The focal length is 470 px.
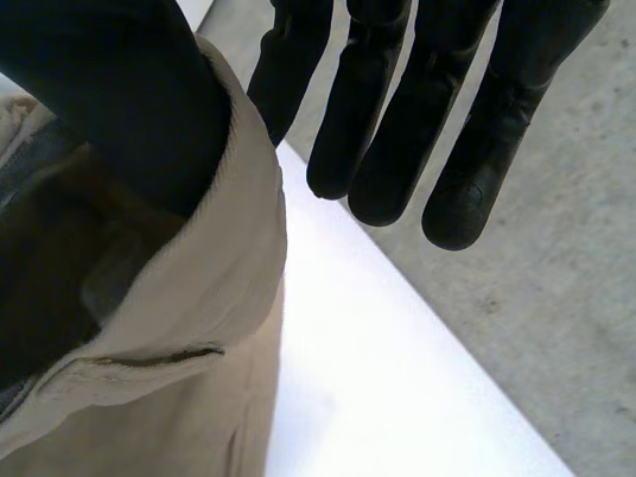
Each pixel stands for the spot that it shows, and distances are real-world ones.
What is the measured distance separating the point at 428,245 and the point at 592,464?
1.194 feet

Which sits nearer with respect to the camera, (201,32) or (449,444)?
(449,444)

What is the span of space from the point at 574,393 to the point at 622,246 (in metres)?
0.205

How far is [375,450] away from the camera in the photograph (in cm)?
41.4

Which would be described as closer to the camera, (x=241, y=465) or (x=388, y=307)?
(x=241, y=465)

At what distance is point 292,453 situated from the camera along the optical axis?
1.160 ft

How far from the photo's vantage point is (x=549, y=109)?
62.8 centimetres

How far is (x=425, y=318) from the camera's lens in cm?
68.9

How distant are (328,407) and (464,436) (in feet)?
0.661

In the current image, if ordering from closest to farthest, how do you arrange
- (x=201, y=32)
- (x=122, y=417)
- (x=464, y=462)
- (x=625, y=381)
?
(x=122, y=417)
(x=464, y=462)
(x=625, y=381)
(x=201, y=32)

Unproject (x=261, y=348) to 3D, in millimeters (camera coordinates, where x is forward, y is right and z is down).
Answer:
(387, -47, 91)

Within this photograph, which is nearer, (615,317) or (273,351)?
(273,351)

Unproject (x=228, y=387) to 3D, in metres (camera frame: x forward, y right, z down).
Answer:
(0.343, -0.066, 0.109)

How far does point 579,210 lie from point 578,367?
0.208 metres

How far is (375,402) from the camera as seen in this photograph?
1.524 ft

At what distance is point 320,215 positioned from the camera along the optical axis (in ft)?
2.346

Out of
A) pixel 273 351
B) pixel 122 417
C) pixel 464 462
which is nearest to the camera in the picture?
pixel 122 417

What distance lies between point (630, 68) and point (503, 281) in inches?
12.31

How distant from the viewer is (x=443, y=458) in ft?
1.531

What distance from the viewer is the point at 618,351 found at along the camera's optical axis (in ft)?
1.966

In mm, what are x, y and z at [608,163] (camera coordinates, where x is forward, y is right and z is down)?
(595, 368, -96)

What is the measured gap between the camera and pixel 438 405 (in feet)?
1.759

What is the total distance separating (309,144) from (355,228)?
18.5 cm
